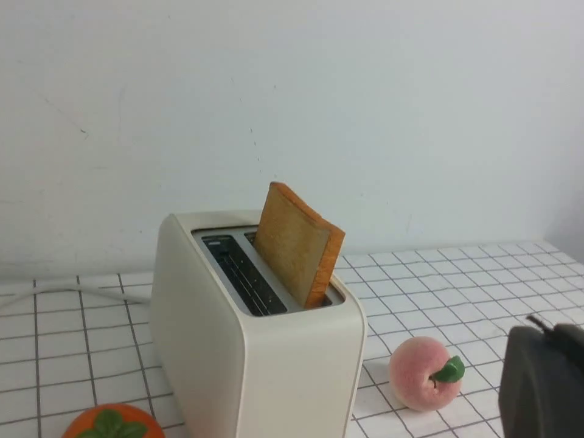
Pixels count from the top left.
Point column 554, row 170 farther than point column 131, row 359 by?
1: 4.117 m 2: 0.393 m 3: 0.860 m 4: 1.882 m
Answer:
2: 0.393 m
Does point column 225, row 77 lie farther from the camera than the cream bread machine at column 241, row 365?
1: No 2: Yes
Answer:
2: Yes
Out of point column 147, row 164 and point column 446, row 193, which is closer in?
1: point column 147, row 164 2: point column 446, row 193
Answer:
1: point column 147, row 164
Has point column 27, row 283 got more than 0.3 m of space between it and the camera?
1: No 2: Yes
Answer:
2: Yes
What's the depth of point column 45, row 87 in this frame?
1: 0.313 m 2: 0.151 m 3: 0.646 m
Answer:
3: 0.646 m
Distance, point column 131, row 359 to point column 147, row 164?
1: 0.126 m 2: 0.251 m
Answer:
2: 0.251 m
